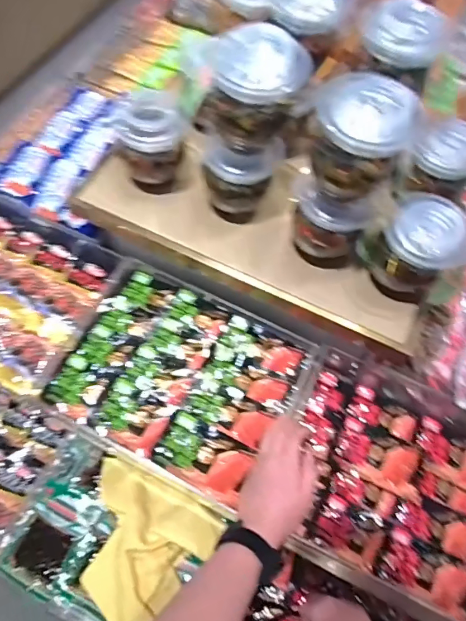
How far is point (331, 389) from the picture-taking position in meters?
0.644

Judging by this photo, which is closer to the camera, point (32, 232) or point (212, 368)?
point (212, 368)

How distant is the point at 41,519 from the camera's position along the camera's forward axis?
644 millimetres

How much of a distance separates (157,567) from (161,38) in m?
0.989

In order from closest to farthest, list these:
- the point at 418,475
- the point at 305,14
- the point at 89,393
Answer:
the point at 305,14
the point at 89,393
the point at 418,475

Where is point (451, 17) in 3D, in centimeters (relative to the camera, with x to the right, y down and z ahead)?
(29.3, -39.4, 60.2)

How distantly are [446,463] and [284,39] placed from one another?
557 millimetres

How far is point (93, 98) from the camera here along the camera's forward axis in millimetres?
792

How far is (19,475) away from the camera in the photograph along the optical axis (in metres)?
0.675

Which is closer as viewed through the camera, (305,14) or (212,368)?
(305,14)

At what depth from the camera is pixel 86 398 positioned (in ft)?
1.810

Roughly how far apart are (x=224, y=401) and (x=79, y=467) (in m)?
0.289

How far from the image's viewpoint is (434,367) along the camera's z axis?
1.968 ft

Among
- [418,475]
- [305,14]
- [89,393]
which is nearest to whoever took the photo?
[305,14]

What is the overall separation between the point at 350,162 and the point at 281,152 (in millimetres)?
143

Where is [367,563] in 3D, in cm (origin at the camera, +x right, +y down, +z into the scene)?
(16.7, 31.4, 56.3)

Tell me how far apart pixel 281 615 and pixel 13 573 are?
0.372m

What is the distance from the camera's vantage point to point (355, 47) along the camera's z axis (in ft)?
1.600

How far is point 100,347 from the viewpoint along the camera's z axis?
58.0cm

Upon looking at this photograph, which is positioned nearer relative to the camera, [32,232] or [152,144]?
[152,144]

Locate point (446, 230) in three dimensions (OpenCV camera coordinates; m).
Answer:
(0.231, -0.087, 0.490)

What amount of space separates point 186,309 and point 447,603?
485mm

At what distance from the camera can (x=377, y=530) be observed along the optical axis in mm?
569
